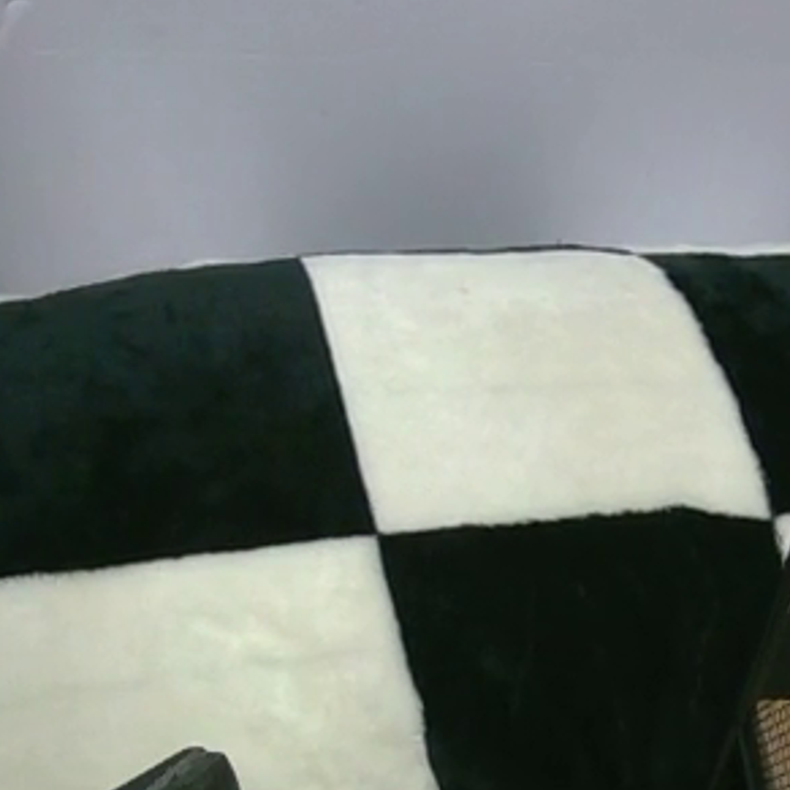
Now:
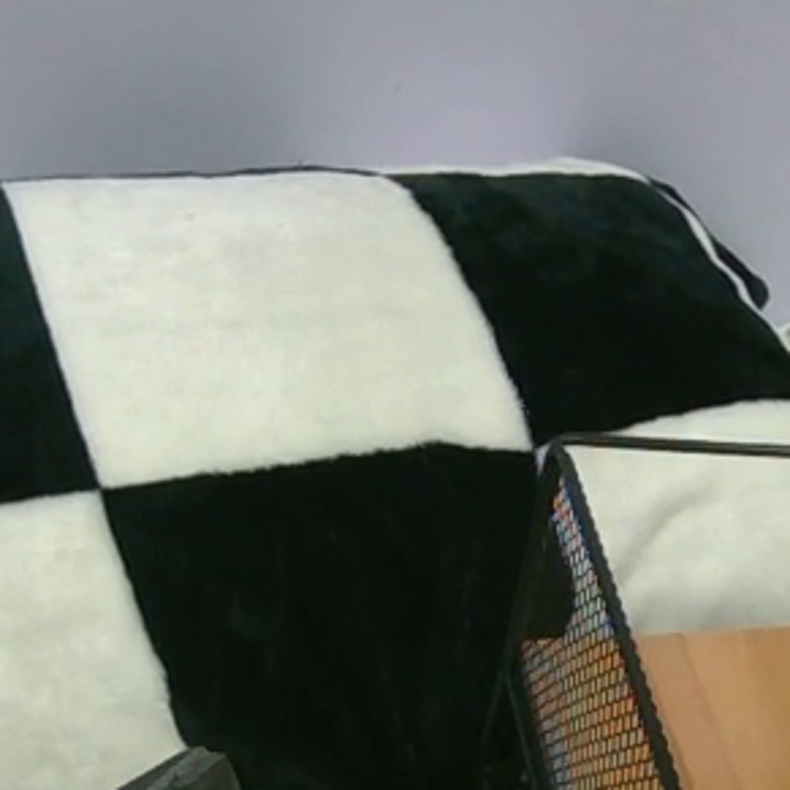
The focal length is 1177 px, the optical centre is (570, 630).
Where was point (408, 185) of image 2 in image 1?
[661, 265]
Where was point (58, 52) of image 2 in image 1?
[351, 141]
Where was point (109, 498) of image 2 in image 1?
[384, 543]
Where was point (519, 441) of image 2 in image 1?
[759, 509]
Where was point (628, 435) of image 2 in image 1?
out of view
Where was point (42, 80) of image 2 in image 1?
[335, 165]
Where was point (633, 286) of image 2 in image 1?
out of view
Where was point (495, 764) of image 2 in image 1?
out of view
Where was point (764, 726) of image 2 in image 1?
out of view
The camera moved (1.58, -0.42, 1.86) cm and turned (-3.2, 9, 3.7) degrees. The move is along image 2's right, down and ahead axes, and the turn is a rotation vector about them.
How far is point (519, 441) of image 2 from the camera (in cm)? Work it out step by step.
Same point in image 1: (759, 509)
Lens distortion: small
Without the rotation = (759, 509) rotated by (3.2, -9, -3.7) degrees = (563, 438)
Disparity in x = 563 - 519 = 44 px
Pixels from centre = 563 - 570 = -7 px
Depth = (focal length × move right - pixels from centre × move ahead) / disparity = (1177 × 1.58 - (-7) × 1.86) / 44 = (1859.66 - (-13.02)) / 44 = 1872.68 / 44 = 42.6 cm
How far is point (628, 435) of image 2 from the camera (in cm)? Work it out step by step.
Same point in image 1: out of view, so can't triangulate
Depth by eye ≈ 43.2 cm
